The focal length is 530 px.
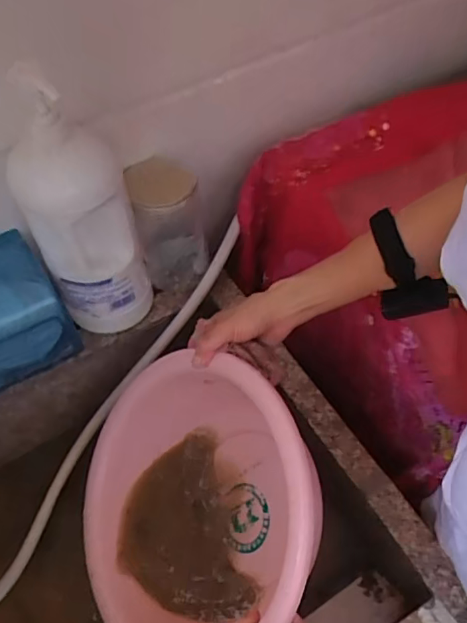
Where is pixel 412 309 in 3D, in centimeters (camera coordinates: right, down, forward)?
(18.8, 0.1, 54.5)

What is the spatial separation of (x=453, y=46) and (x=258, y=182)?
43.6cm

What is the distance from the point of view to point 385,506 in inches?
22.82

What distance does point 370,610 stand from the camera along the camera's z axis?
0.644m

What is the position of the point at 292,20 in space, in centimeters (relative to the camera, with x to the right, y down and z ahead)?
(7.9, -35.4, 74.5)

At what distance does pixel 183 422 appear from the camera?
0.684 meters

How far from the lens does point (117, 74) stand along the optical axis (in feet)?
2.473

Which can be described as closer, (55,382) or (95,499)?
(95,499)

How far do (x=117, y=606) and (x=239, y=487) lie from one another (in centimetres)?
19.7

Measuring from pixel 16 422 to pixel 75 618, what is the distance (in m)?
0.282

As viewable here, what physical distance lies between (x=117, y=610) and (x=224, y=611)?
0.404 ft

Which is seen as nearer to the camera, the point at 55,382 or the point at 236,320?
the point at 236,320

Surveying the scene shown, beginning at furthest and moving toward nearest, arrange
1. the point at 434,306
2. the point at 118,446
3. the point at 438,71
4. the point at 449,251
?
the point at 438,71
the point at 118,446
the point at 434,306
the point at 449,251

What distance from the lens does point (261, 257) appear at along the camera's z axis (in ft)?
2.684

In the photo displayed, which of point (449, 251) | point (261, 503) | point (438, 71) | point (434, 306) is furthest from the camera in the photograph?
point (438, 71)

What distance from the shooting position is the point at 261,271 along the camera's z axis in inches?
32.63

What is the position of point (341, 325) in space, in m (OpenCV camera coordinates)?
(0.149, 0.023, 0.723)

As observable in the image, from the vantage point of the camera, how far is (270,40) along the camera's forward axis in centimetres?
77.4

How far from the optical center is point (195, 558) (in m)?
0.616

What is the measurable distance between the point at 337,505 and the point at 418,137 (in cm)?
50.6

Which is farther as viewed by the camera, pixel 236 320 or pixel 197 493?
pixel 197 493

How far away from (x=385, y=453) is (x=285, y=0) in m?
0.596

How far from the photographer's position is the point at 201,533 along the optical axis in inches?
24.94
